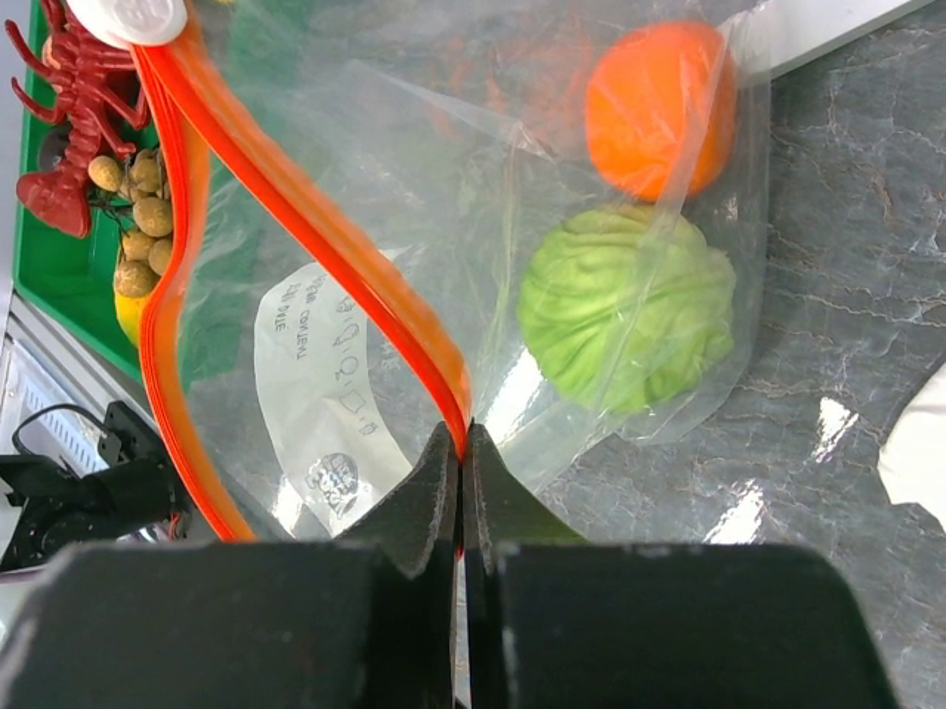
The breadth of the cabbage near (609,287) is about 9.5 centimetres.
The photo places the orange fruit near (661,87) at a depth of 22.9 centimetres.
